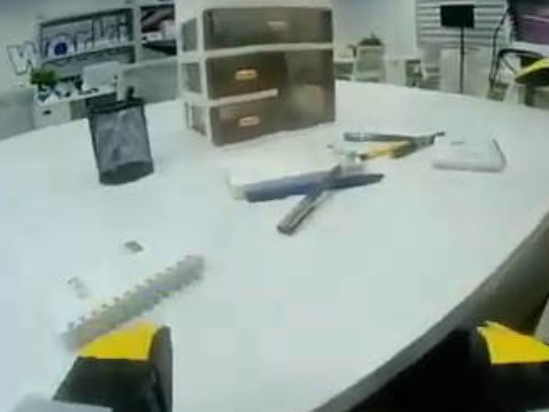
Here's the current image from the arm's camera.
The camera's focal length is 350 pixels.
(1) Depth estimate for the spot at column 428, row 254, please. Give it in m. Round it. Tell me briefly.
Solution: About 0.23 meters.
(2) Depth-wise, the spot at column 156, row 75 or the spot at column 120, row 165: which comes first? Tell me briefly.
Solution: The nearer one is the spot at column 120, row 165.
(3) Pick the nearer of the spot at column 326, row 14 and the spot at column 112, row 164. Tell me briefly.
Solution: The closer one is the spot at column 112, row 164.
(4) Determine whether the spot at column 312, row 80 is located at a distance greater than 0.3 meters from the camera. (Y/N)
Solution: Y
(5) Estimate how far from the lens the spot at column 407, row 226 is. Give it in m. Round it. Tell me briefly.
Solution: About 0.27 meters from the camera.
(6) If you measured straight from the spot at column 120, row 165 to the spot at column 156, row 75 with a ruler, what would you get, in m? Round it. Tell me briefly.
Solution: Close to 1.87 meters.
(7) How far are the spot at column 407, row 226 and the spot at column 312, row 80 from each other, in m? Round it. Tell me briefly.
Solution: Best guess: 0.35 meters.
